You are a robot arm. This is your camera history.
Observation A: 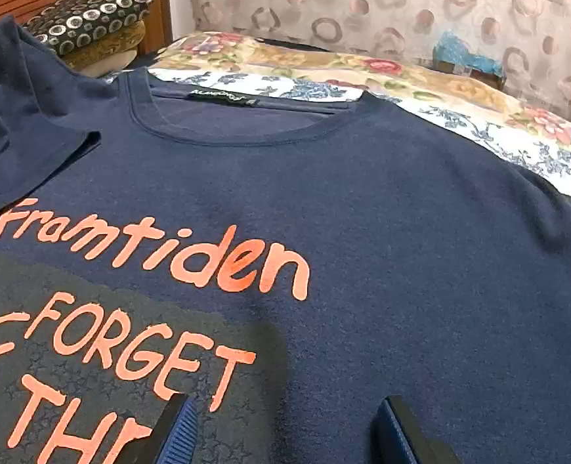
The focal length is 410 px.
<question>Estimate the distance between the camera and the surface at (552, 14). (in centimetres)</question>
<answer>139.7</answer>
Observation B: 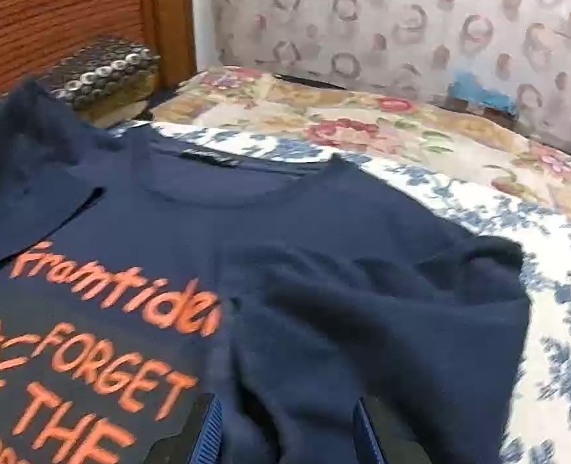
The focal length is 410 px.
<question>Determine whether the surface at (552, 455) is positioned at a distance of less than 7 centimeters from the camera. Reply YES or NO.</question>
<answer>NO</answer>
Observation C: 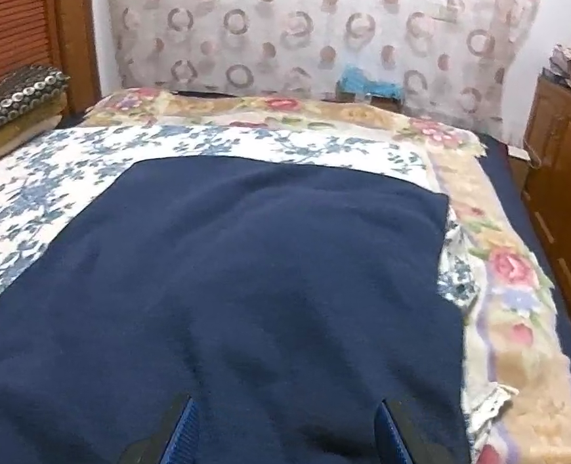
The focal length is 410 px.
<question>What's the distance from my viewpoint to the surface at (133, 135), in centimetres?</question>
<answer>48.5</answer>
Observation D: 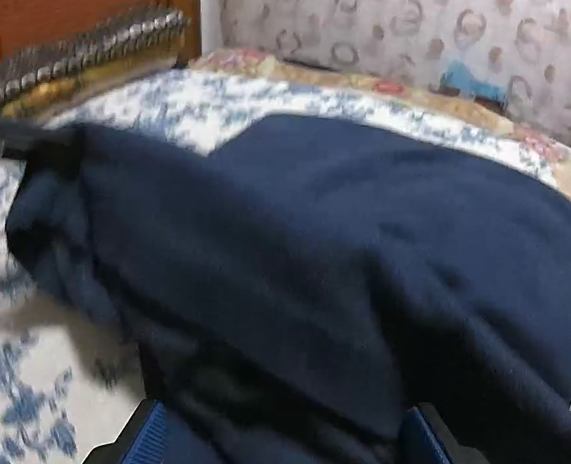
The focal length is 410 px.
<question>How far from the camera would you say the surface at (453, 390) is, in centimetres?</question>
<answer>10.6</answer>
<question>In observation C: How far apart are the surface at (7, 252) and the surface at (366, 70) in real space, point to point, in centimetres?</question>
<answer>208.2</answer>
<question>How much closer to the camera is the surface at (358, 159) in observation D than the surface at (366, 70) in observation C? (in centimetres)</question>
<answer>176.3</answer>
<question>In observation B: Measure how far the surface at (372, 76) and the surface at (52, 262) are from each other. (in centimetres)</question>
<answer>207.1</answer>
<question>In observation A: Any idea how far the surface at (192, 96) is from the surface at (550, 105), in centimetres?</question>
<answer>199.2</answer>
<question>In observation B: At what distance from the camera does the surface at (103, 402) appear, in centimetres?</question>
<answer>16.6</answer>
